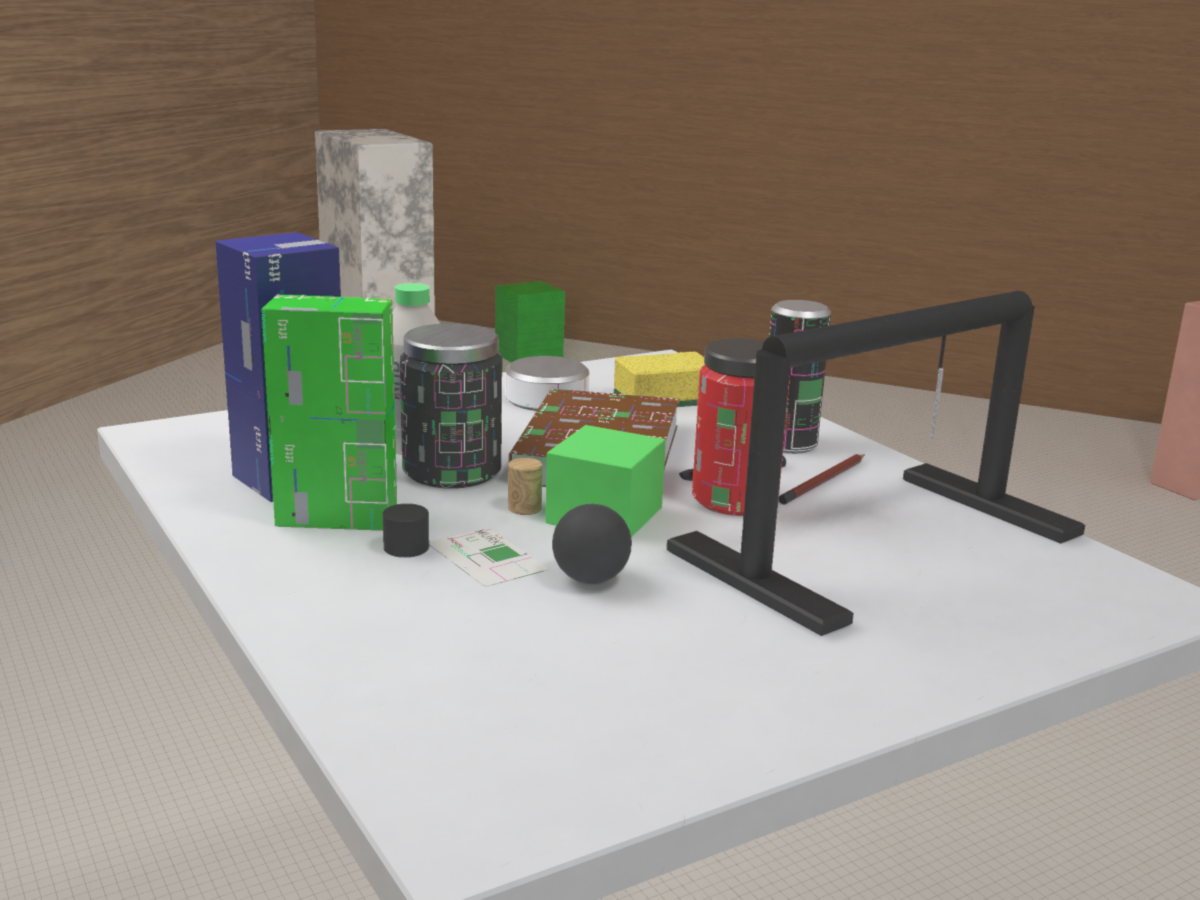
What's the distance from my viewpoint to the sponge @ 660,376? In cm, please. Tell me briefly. From the lens, the sponge @ 660,376 is about 126.5 cm away.
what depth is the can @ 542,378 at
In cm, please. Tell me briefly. The camera sees the can @ 542,378 at a depth of 124.5 cm.
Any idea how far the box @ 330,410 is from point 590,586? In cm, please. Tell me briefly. The box @ 330,410 and point 590,586 are 23.5 cm apart.
